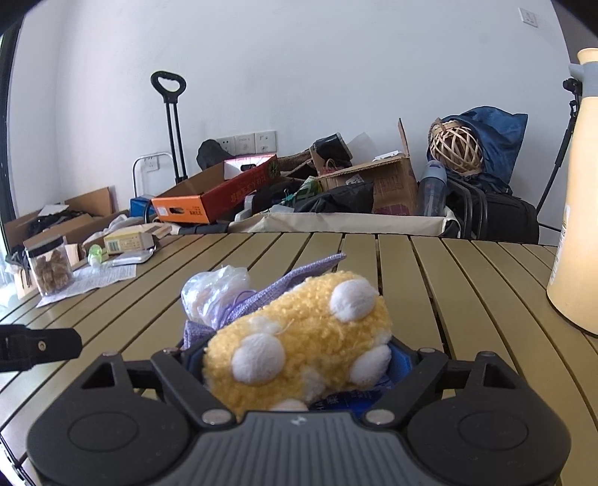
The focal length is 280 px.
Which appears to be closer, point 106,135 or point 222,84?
point 222,84

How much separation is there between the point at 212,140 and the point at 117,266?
0.756 m

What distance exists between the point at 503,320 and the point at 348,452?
0.270 meters

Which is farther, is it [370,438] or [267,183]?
[267,183]

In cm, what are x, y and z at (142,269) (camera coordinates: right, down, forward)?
(-27.2, 0.0, 42.4)

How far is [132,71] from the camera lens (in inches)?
37.58

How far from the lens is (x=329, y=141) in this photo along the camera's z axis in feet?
2.662

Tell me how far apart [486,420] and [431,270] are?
33.0 centimetres

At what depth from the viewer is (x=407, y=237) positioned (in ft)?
1.548

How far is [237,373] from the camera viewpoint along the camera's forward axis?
9.1cm

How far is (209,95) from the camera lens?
3.188 ft

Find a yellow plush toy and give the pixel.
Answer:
(299,336)

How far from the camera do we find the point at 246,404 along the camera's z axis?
9.1cm

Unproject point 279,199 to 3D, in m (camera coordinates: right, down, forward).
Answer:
(-0.052, -0.171, 0.667)

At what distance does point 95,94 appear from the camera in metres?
1.027

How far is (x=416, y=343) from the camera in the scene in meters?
0.222

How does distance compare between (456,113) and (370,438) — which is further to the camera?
(456,113)

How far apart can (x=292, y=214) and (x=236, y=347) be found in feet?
1.622
